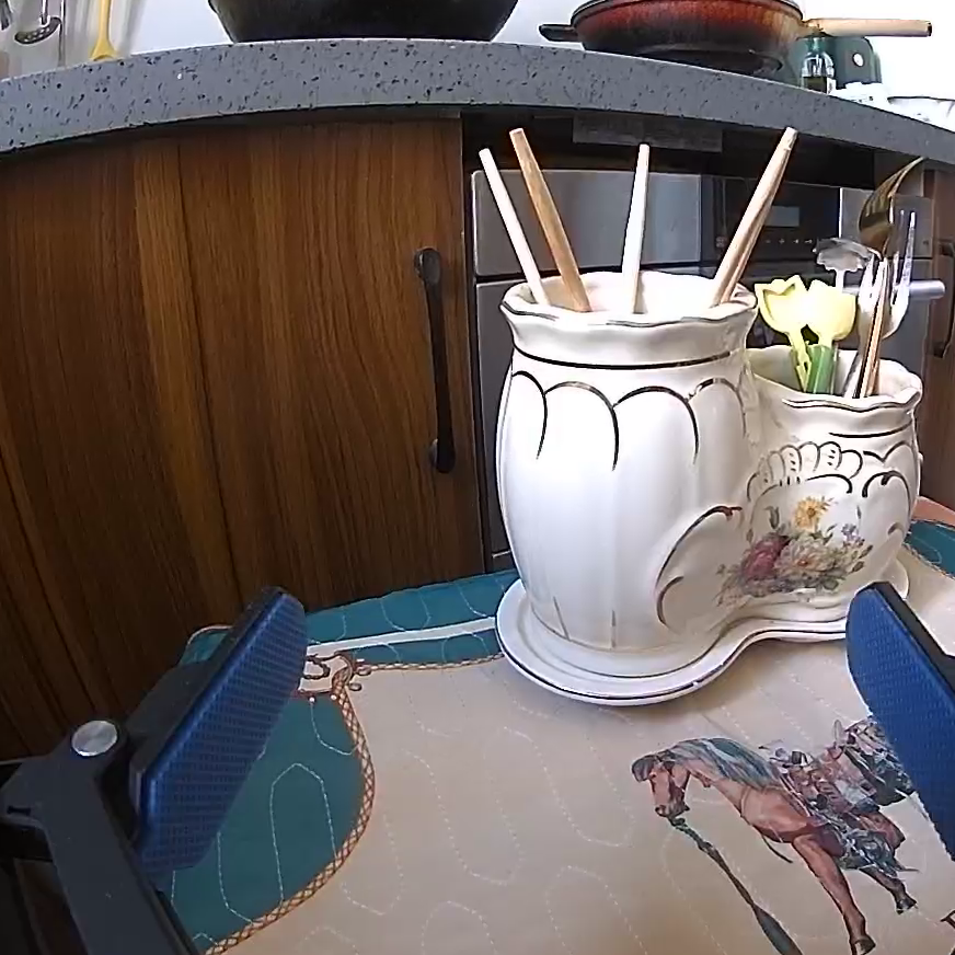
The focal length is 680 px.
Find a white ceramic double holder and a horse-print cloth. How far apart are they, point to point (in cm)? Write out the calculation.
White ceramic double holder: pixel (689, 492), depth ≈ 20.2 cm
Horse-print cloth: pixel (579, 842), depth ≈ 18.2 cm
Offset across the image ≈ 11.7 cm
Depth offset = 20.2 - 18.2 = 2.0 cm
Total distance = √(offset across the image² + depth offset²) = √(11.7² + 2.0²) = 11.9 cm
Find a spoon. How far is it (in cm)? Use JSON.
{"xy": [881, 273], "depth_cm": 28.1}
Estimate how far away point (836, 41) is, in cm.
104.2
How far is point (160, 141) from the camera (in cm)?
32.4
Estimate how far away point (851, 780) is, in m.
0.197
